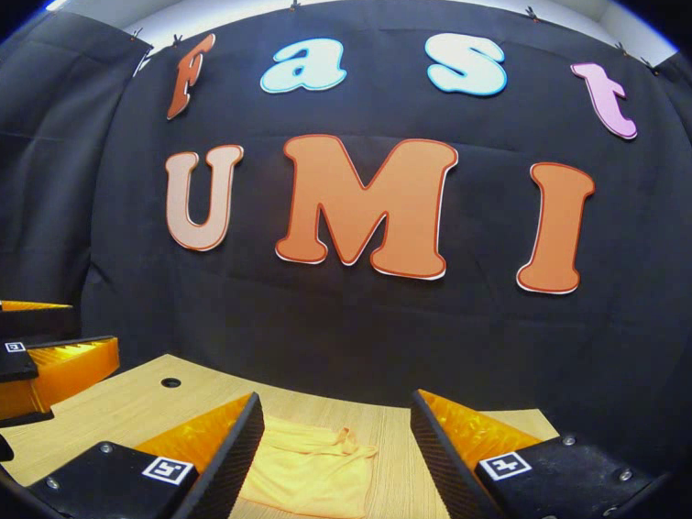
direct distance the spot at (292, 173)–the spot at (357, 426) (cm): 62
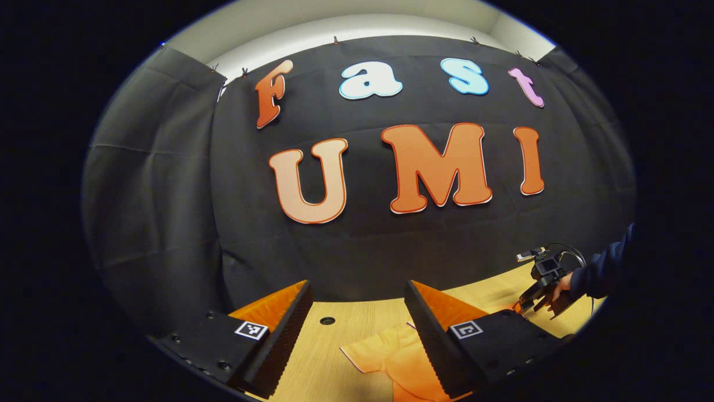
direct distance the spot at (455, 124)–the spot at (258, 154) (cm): 79
